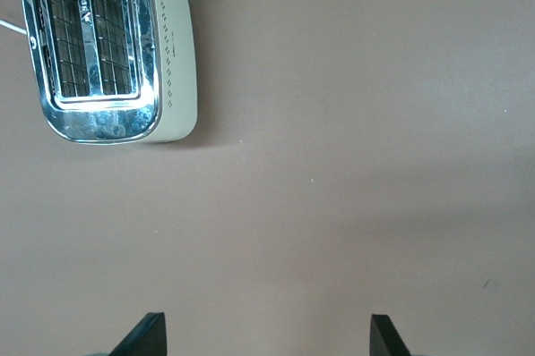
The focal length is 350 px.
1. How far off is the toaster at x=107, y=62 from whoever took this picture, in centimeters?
around 44.2 cm
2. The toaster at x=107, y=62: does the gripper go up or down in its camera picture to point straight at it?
up
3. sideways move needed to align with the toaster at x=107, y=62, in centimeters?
22.3 cm to the left
